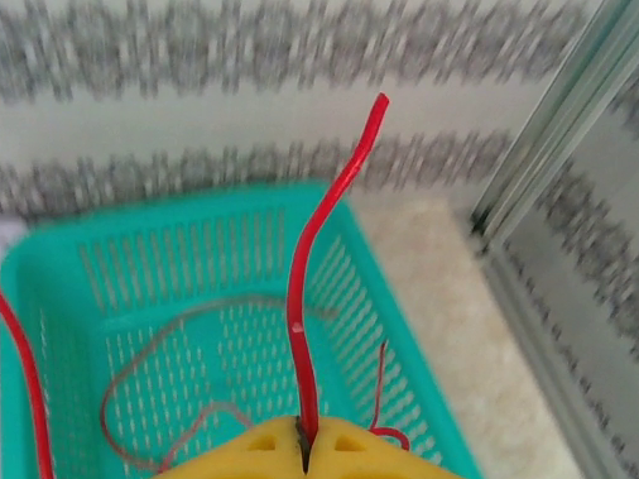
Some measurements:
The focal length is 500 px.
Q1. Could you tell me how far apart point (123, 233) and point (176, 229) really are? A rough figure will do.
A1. They're about 4 centimetres apart.

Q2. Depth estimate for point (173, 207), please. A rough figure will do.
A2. It's about 38 centimetres away.

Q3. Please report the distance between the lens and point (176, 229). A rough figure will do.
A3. Estimated at 39 centimetres.

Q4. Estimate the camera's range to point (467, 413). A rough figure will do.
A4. Its depth is about 43 centimetres.

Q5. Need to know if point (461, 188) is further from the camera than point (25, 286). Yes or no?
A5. yes

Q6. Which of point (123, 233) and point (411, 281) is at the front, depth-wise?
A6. Point (123, 233), I think.

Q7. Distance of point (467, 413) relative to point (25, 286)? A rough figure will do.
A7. Around 37 centimetres, point to point.

